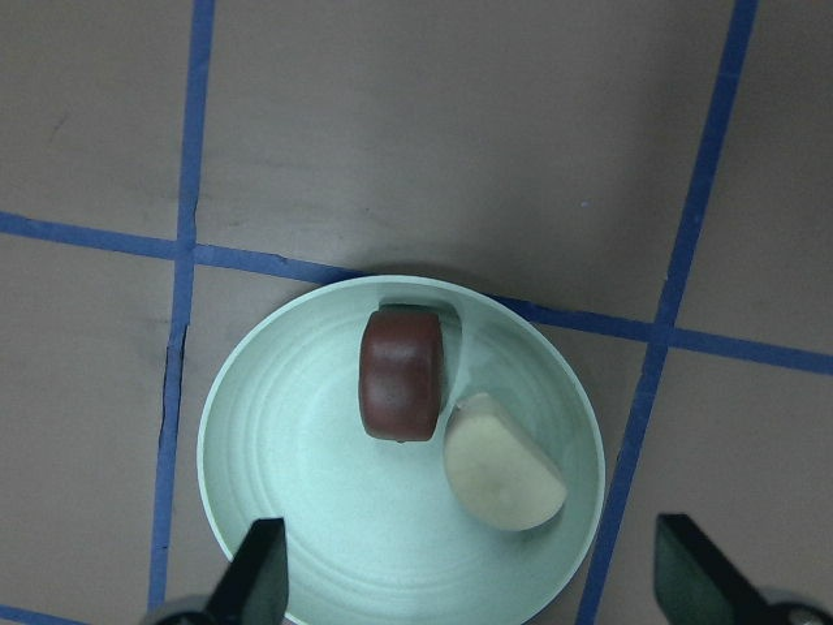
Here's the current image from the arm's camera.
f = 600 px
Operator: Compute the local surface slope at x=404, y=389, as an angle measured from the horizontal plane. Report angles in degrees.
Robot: 6
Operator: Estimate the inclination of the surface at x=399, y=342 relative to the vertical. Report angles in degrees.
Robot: 61
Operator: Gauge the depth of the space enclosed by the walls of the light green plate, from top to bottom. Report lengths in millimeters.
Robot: 24
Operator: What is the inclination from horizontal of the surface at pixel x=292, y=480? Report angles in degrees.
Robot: 5
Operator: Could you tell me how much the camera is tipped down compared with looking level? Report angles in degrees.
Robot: 77
